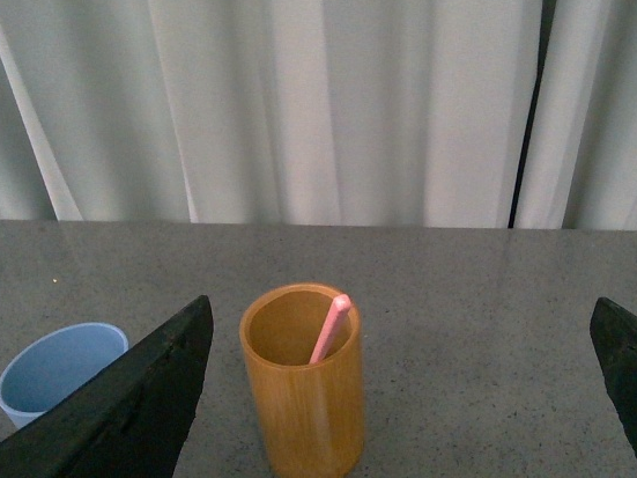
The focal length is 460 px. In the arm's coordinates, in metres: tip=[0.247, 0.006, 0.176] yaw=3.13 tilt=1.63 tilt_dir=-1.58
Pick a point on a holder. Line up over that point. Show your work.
Holder: at (303, 410)
Going straight down, the gripper lands: below the image
Gap right in the image ≈ -0.046 m
Gap up in the image ≈ 0.119 m
Image right, in the arm's axes = (cos(yaw), sin(yaw)) = (cos(3.13), sin(3.13)) = (-1.000, 0.012)
Image up, in the arm's axes = (-sin(yaw), cos(yaw)) = (-0.012, -1.000)
Move = gap right × image right + gap up × image up = -0.046 × (-1.000, 0.012) + 0.119 × (-0.012, -1.000) = (0.045, -0.120) m
Target = tip + move = (0.247, 0.006) + (0.045, -0.120) = (0.292, -0.114) m
Length of the move = √(0.045² + (-0.120)²) = 0.128 m
Lined up to begin with (within 0.02 m)? 0.128 ≥ 0.02, so no
